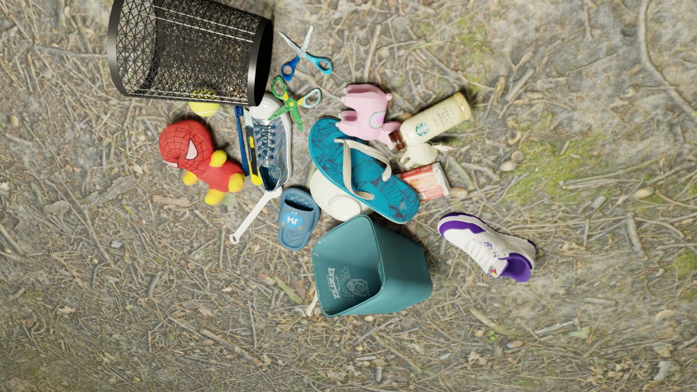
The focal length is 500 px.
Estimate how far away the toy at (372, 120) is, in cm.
101.8
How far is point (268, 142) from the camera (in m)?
1.07
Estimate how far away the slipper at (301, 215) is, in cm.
125.1
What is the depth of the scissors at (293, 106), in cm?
103.7
